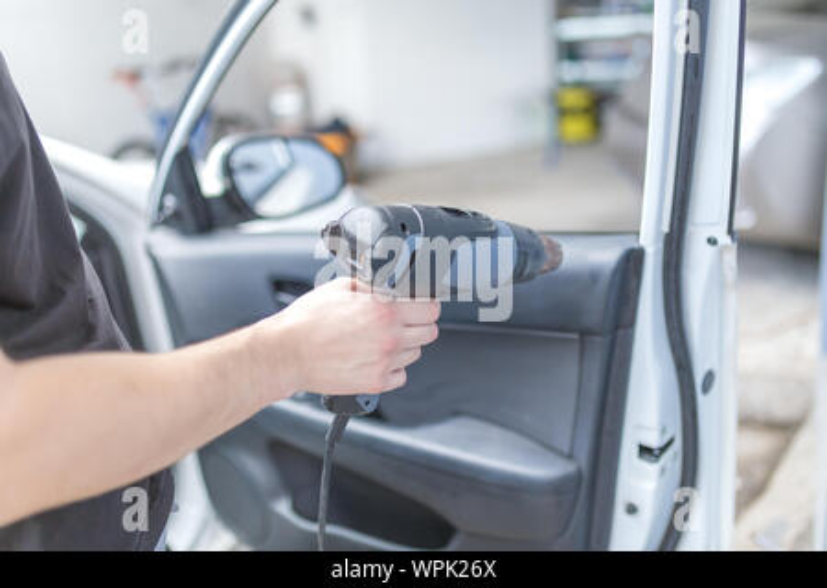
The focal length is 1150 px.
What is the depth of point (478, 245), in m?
1.267
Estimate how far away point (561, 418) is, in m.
1.586
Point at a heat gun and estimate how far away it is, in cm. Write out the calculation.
Pixel: (425, 274)
Endpoints: (318, 542), (476, 215)
Size in pixels = √((476 - 318)² + (542 - 215)²) = 363 px
Actual size ≈ 38.8 cm
Distance from the camera = focal length × actual size / size in pixels = 1150 × 38.8 / 363 = 122.9 cm
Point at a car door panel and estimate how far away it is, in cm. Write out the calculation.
Pixel: (443, 421)
Endpoints: (175, 337), (616, 418)
Size in pixels = √((616 - 175)² + (418 - 337)²) = 448 px
Actual size ≈ 64.4 cm
Distance from the camera = focal length × actual size / size in pixels = 1150 × 64.4 / 448 = 165.3 cm
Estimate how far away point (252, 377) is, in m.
1.079
